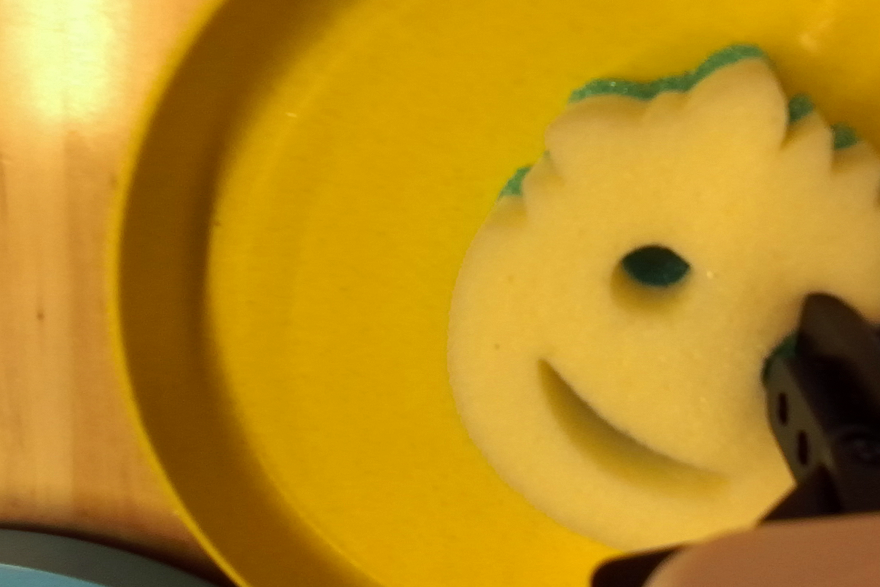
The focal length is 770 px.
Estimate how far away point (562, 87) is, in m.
0.17
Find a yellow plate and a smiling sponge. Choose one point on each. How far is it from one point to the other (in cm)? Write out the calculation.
Yellow plate: pixel (364, 95), depth ≈ 17.0 cm
Smiling sponge: pixel (704, 205), depth ≈ 13.9 cm
Gap in the image plane ≈ 7.5 cm
Depth gap = 17.0 - 13.9 = 3.1 cm
Straight-line distance = sqrt(gap in the image plane^2 + depth gap^2) = sqrt(7.5^2 + 3.1^2) = 8.1 cm
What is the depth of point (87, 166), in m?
0.18
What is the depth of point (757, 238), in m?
0.14
